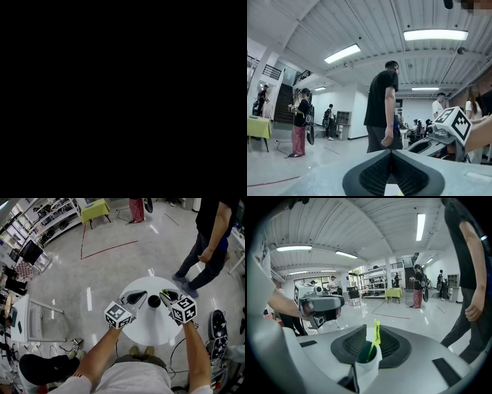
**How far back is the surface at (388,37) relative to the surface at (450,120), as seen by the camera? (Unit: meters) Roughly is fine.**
My estimate is 1.7 m.

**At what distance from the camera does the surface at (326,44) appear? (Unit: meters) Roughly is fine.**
Close to 2.3 m.

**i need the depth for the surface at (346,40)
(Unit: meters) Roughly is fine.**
Its depth is about 2.2 m.

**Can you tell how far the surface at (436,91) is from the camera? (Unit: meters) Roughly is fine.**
That's 3.5 m.

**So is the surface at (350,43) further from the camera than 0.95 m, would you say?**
yes

